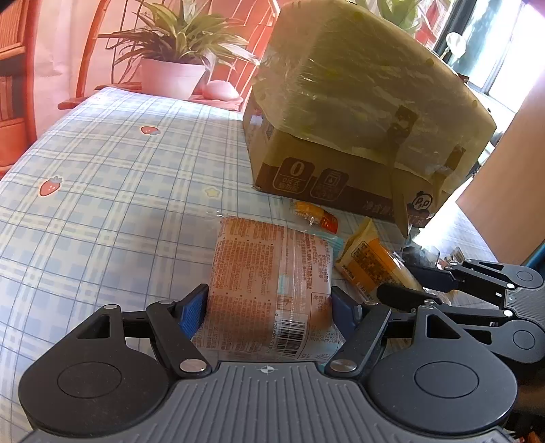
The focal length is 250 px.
Q1. Could you estimate how far the spot at pixel (471, 186) is from the camera in cm? Reply in plain English.
A1. Looks like 57.6cm.

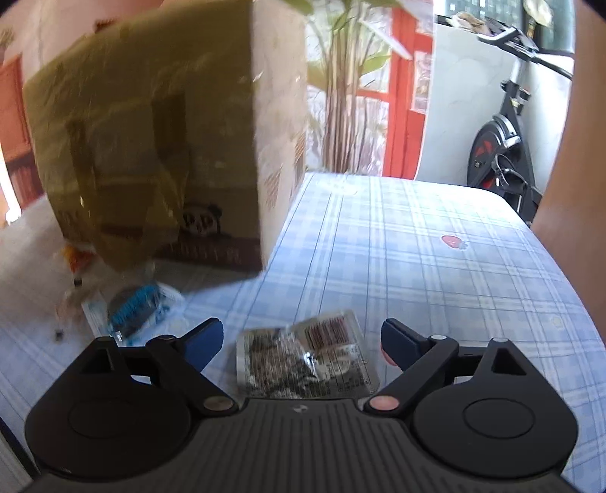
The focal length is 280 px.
Q2. Could you estimate how far the spot at pixel (434, 253) is from the camera in cm? Reply in plain English.
A2. Looks like 25.8cm.

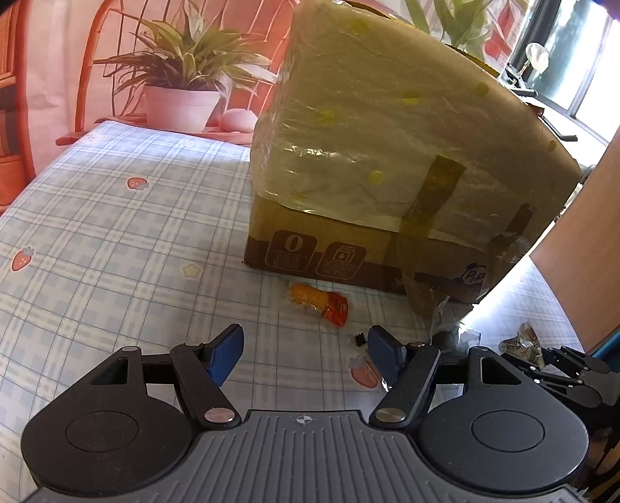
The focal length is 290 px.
Q3. Could you estimate how far the spot at pixel (255, 260) is from the camera in cm? Reply in plain English.
A3. Looks like 24.5cm.

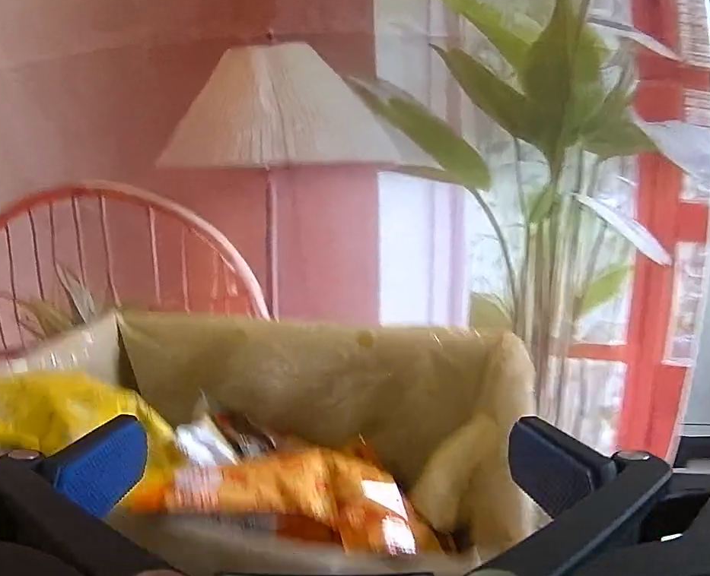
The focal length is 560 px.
Q4. Could you estimate how far the spot at pixel (668, 45) is from the camera in cm? Reply in plain English.
A4. Looks like 49.7cm.

